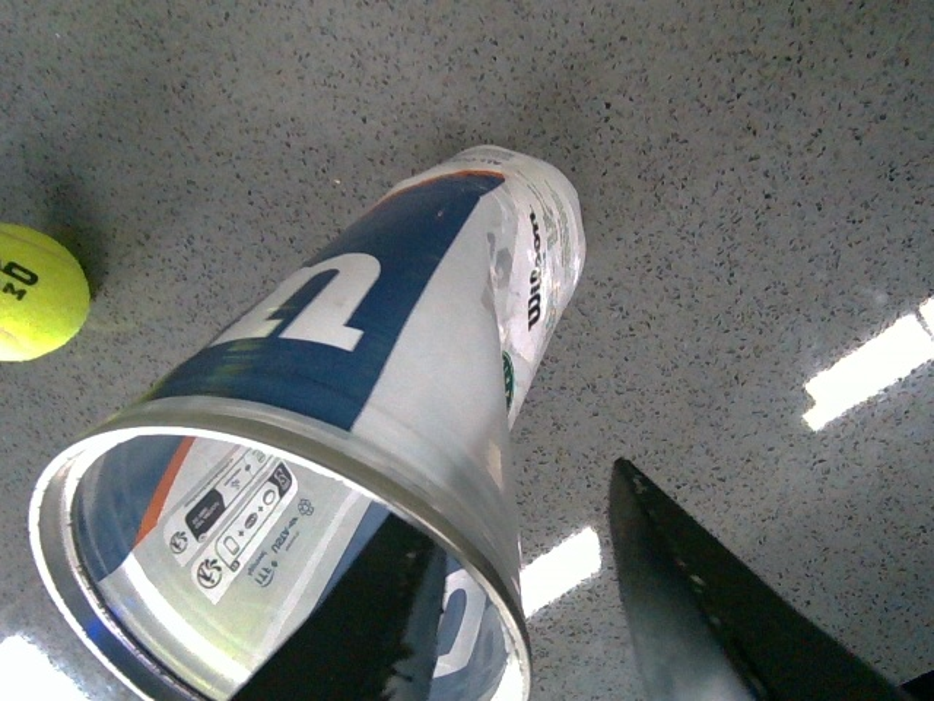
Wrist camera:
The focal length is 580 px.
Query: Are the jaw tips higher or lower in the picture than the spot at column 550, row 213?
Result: lower
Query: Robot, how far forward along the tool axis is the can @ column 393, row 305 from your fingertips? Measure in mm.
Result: about 11 millimetres
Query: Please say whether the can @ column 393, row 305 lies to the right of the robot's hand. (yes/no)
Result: no
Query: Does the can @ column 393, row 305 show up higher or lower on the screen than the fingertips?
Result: higher
